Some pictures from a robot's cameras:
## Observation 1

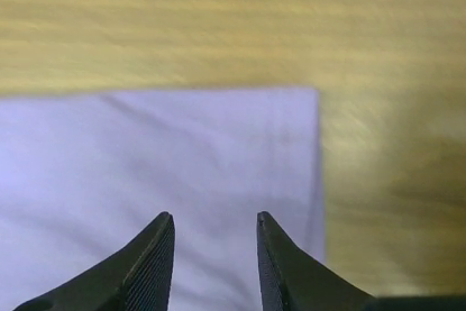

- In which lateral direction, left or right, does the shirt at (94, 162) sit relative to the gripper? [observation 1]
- Left
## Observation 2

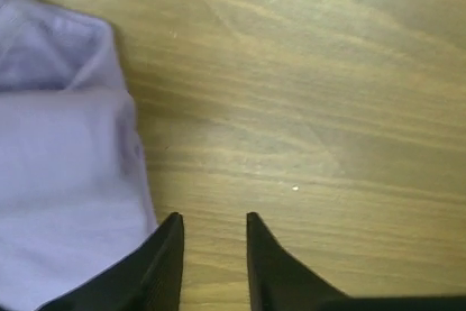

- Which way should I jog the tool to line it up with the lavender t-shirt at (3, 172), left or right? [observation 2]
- Left
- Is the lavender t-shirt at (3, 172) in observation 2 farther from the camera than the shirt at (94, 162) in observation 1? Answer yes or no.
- No
